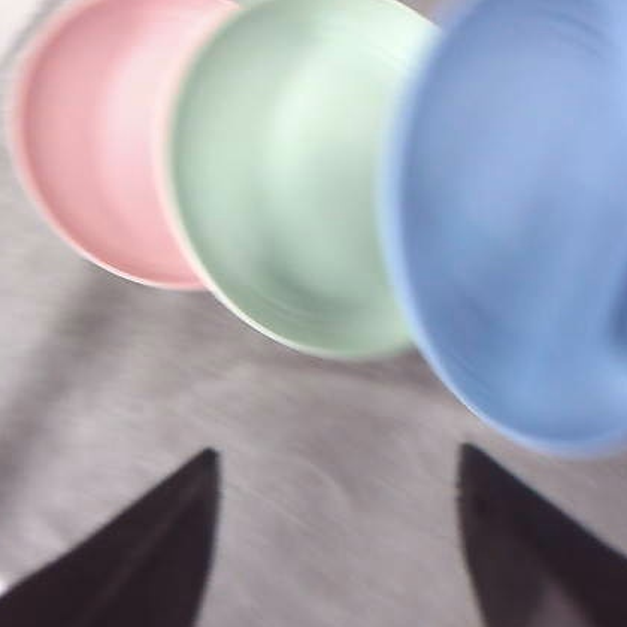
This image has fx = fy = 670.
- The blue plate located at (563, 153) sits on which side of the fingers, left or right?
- right
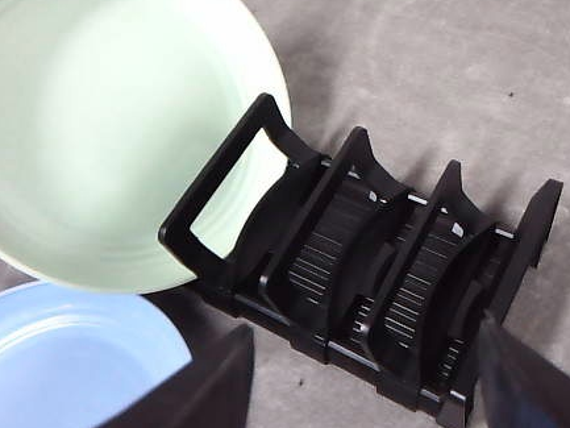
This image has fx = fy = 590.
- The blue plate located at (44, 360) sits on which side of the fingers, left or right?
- left
